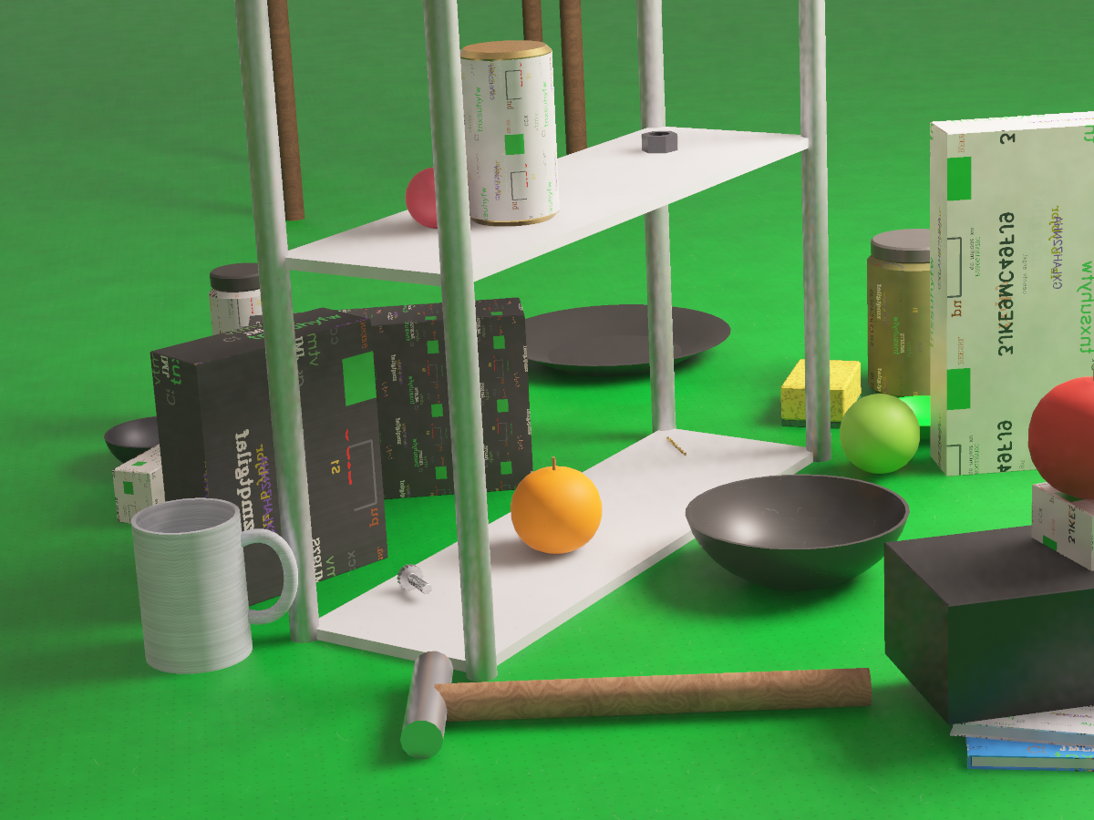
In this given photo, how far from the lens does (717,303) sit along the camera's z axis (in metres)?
2.49

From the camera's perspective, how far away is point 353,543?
1759mm

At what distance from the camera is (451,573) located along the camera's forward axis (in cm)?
172.4

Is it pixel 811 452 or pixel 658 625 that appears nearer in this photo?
pixel 658 625

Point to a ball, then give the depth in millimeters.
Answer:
[880, 434], 1883 millimeters

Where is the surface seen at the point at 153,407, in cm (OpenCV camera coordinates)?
(-37.9, -0.2, 221.4)

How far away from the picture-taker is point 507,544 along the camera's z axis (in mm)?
1778

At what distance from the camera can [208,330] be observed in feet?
8.16

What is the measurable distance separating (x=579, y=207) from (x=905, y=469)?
0.43 meters

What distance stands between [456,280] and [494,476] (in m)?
0.47

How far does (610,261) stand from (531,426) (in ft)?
2.12

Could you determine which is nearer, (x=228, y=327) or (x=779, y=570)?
(x=779, y=570)

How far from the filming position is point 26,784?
143.3cm

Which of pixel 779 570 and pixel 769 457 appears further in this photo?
pixel 769 457

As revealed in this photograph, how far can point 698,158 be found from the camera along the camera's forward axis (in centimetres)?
181.5

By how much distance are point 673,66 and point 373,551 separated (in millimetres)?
2487

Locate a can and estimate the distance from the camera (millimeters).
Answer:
(510, 132), 1588 millimeters

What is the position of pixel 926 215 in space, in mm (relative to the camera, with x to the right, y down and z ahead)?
(472, -242, 2857)

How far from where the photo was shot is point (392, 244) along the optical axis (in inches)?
61.98
